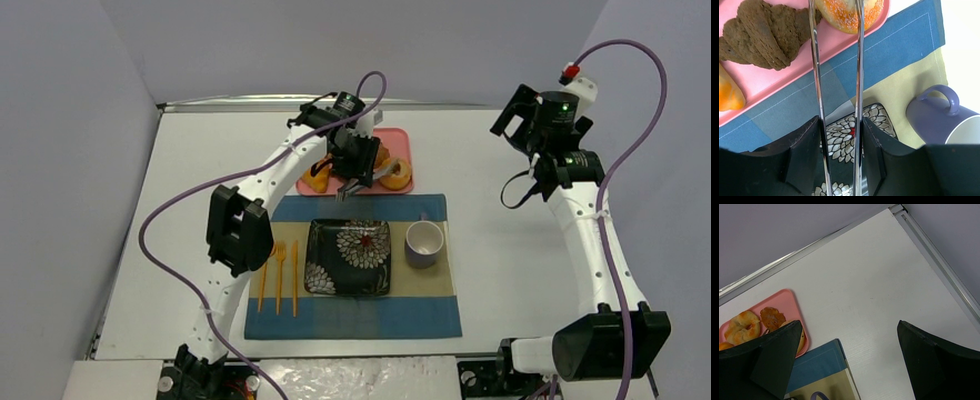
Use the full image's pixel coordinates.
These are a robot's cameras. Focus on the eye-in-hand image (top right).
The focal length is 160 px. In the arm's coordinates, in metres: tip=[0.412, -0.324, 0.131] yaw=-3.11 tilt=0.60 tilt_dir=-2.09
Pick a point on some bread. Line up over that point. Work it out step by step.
Bread: at (839, 12)
Where the gripper would land: (822, 89)
Error right in the picture ≈ 0.019 m
Error up in the picture ≈ 0.097 m
Picture right, in the arm's axes = (cos(yaw), sin(yaw)) = (cos(-3.11), sin(-3.11)) = (-1.000, -0.032)
Picture up, in the arm's axes = (-sin(yaw), cos(yaw)) = (0.032, -1.000)
Move = error right × picture right + error up × picture up = 0.019 × (-1.000, -0.032) + 0.097 × (0.032, -1.000) = (-0.016, -0.098) m
Target = tip + move = (0.412, -0.324) + (-0.016, -0.098) = (0.396, -0.422) m
Length of the move = √((-0.016)² + (-0.098)²) = 0.099 m
Lined up before moving (within 0.02 m)? 0.099 ≥ 0.02, so no
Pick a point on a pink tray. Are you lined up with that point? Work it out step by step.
Pink tray: at (772, 81)
Where the gripper would land: (822, 89)
Error right in the picture ≈ -0.065 m
Error up in the picture ≈ 0.016 m
Picture right, in the arm's axes = (cos(yaw), sin(yaw)) = (cos(-3.11), sin(-3.11)) = (-1.000, -0.032)
Picture up, in the arm's axes = (-sin(yaw), cos(yaw)) = (0.032, -1.000)
Move = error right × picture right + error up × picture up = -0.065 × (-1.000, -0.032) + 0.016 × (0.032, -1.000) = (0.066, -0.014) m
Target = tip + move = (0.412, -0.324) + (0.066, -0.014) = (0.478, -0.338) m
Length of the move = √(0.066² + (-0.014)²) = 0.067 m
Lined up (within 0.02 m)? 0.067 ≥ 0.02, so no
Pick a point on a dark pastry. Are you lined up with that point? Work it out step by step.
Dark pastry: at (764, 36)
Where the gripper would land: (822, 89)
Error right in the picture ≈ -0.061 m
Error up in the picture ≈ 0.071 m
Picture right, in the arm's axes = (cos(yaw), sin(yaw)) = (cos(-3.11), sin(-3.11)) = (-1.000, -0.032)
Picture up, in the arm's axes = (-sin(yaw), cos(yaw)) = (0.032, -1.000)
Move = error right × picture right + error up × picture up = -0.061 × (-1.000, -0.032) + 0.071 × (0.032, -1.000) = (0.063, -0.069) m
Target = tip + move = (0.412, -0.324) + (0.063, -0.069) = (0.475, -0.393) m
Length of the move = √(0.063² + (-0.069)²) = 0.093 m
Lined up (within 0.02 m)? 0.093 ≥ 0.02, so no
